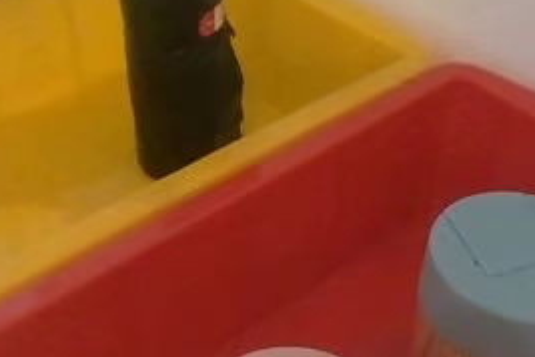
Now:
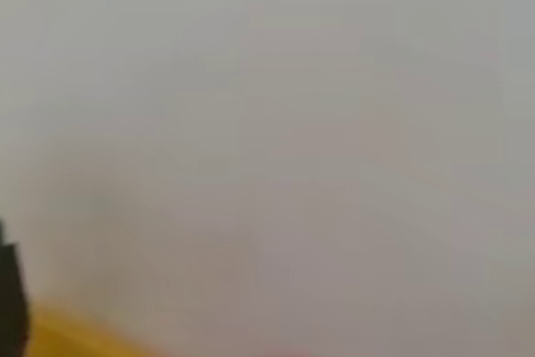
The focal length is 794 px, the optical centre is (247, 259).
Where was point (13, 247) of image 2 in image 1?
out of view
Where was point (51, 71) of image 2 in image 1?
out of view
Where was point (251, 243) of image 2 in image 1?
out of view
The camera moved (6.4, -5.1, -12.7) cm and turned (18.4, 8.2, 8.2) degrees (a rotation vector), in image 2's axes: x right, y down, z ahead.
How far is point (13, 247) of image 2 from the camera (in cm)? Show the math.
In image 1: out of view, so can't triangulate
Estimated depth ≈ 39.5 cm
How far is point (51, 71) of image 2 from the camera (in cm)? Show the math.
In image 1: out of view, so can't triangulate
Estimated depth ≈ 46.0 cm
